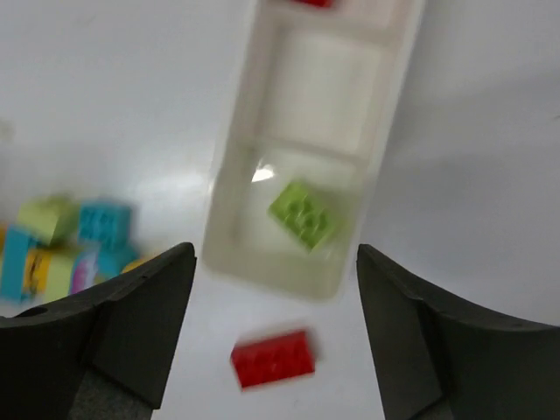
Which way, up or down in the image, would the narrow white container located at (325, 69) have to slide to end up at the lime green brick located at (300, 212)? down
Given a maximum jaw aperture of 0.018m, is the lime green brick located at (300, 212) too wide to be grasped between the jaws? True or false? true
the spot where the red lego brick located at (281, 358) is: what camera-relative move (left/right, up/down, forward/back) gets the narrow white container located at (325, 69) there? left by 0.03m, then down by 0.22m, then forward by 0.02m
